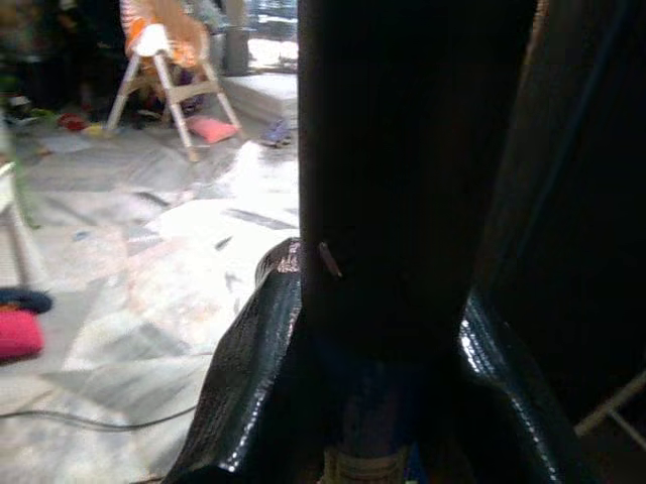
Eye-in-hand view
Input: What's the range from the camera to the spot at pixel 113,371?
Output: Roughly 101.2 cm
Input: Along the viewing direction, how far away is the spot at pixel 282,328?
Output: Roughly 6.1 cm
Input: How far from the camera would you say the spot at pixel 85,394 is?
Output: Roughly 95.1 cm
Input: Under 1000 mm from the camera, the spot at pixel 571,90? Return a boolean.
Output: True
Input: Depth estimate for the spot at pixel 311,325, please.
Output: Roughly 6.2 cm
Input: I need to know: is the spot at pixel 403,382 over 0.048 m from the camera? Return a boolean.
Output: True
